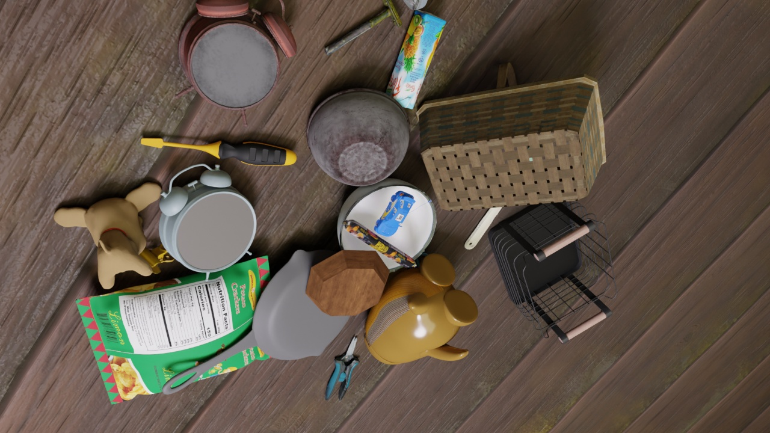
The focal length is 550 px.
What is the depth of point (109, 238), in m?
0.646
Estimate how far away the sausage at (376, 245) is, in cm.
80.5
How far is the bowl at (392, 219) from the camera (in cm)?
84.2
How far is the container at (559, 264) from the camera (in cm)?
99.1
